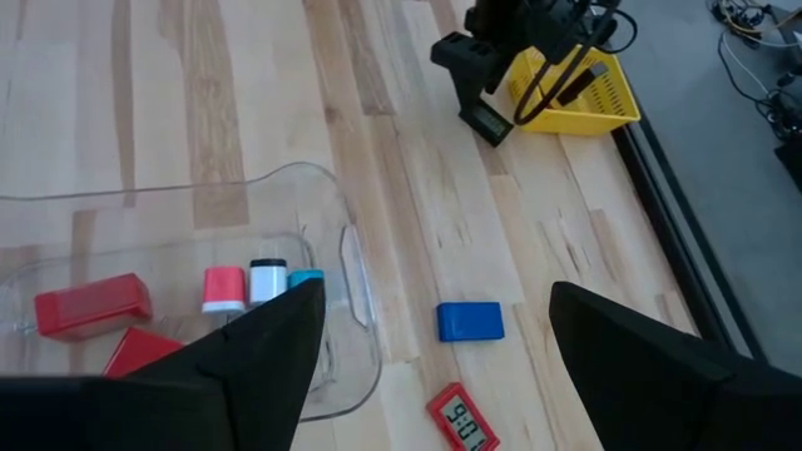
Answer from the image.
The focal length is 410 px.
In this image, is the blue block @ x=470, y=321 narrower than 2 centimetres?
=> no
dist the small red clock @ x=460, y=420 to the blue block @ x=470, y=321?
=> approx. 8.7 centimetres
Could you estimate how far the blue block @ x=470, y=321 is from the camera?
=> approx. 38.4 centimetres
